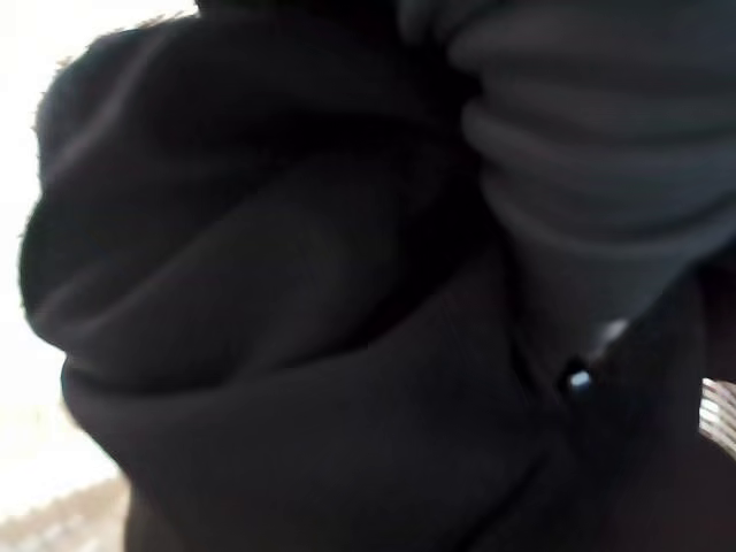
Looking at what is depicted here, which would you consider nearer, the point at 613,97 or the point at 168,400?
the point at 613,97

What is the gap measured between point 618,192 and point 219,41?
0.07 m

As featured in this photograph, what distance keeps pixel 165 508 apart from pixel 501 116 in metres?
0.09

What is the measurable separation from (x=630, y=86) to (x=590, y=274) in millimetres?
34

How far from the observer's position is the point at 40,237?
2.65 inches

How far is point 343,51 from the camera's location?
0.06 metres

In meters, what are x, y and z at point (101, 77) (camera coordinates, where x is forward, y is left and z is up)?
(0.066, 0.050, 0.040)

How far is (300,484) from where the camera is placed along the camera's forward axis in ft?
0.22

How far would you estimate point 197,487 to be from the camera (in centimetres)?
6.8

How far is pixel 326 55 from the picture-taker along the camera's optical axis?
0.205ft

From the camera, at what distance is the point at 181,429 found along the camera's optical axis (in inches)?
2.59

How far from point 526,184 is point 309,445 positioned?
6.0 cm

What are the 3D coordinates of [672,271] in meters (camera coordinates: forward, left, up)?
(0.067, -0.055, 0.005)

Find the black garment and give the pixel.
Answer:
[289, 344]

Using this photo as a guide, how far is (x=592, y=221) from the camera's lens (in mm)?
61

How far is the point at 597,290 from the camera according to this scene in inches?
2.80

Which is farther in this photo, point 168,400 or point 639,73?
point 168,400
